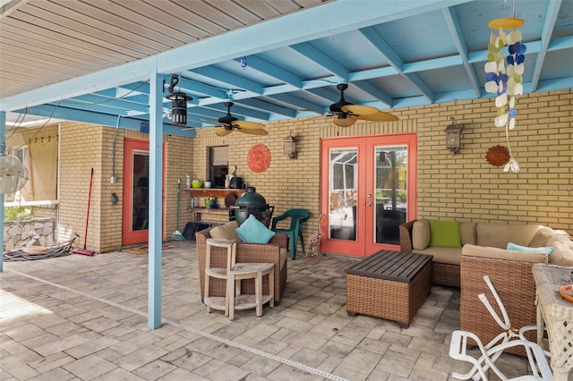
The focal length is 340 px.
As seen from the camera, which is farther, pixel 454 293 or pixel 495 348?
pixel 454 293

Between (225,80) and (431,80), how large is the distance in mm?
2914

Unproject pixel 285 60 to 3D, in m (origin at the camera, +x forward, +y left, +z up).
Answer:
(4.01, 0.02, 1.52)

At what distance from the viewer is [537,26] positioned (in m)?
3.16

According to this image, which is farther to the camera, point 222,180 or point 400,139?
point 222,180

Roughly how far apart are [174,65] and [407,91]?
3.73 m

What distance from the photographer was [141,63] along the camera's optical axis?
3652mm

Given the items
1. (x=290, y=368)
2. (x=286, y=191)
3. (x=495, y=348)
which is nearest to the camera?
(x=495, y=348)

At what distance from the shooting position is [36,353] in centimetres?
286

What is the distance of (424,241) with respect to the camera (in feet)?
16.5

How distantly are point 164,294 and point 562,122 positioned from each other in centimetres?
594

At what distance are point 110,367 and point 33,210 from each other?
23.3 feet

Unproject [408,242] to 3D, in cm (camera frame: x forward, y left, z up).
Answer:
(505, -180, -77)

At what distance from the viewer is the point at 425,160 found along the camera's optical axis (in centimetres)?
583

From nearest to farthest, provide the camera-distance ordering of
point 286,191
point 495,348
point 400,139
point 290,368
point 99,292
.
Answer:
point 495,348
point 290,368
point 99,292
point 400,139
point 286,191

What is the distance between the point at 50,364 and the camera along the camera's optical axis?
8.82 ft

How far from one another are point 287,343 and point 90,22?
322cm

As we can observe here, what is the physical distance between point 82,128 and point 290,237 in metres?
5.02

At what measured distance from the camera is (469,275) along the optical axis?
118 inches

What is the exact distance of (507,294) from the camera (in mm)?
2863

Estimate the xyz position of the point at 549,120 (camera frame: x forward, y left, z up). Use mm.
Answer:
(4887, -3748, 1003)

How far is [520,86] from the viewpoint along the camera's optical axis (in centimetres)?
216

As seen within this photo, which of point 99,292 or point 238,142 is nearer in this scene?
point 99,292
